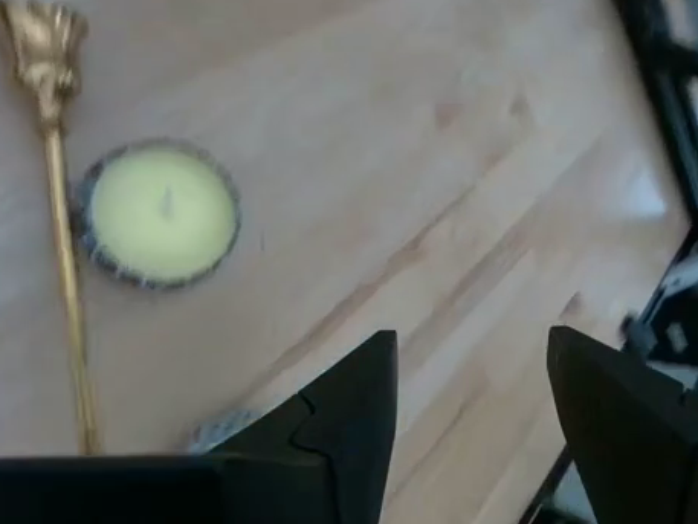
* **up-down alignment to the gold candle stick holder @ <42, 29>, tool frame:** 7.3 centimeters up
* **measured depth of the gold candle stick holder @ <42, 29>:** 18.1 centimeters
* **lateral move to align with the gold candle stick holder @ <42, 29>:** 15.2 centimeters left
